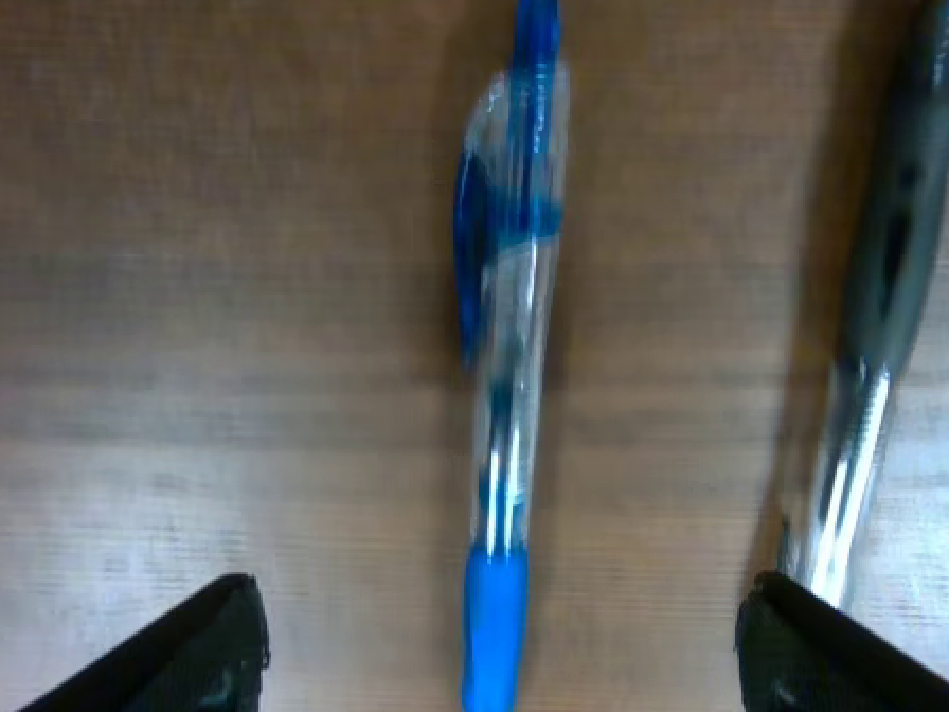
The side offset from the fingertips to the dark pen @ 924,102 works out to 6 centimetres right.
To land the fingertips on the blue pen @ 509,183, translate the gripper 0 centimetres right, 5 centimetres up and 3 centimetres forward.
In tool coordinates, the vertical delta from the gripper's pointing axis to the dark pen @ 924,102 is 6 centimetres up.
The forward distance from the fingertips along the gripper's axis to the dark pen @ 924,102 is 3 centimetres.
